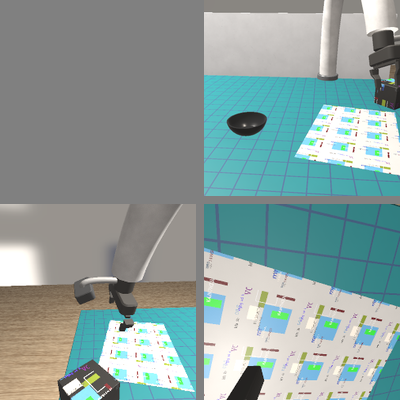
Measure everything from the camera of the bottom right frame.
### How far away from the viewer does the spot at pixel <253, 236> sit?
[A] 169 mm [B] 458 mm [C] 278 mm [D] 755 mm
A

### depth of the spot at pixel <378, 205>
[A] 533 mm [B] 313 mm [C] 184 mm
C

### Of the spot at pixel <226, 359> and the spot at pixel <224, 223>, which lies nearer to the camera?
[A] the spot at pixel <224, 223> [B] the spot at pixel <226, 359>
A

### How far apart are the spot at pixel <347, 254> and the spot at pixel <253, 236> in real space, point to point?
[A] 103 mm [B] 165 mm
A

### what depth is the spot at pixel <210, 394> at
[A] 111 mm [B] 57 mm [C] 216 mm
C

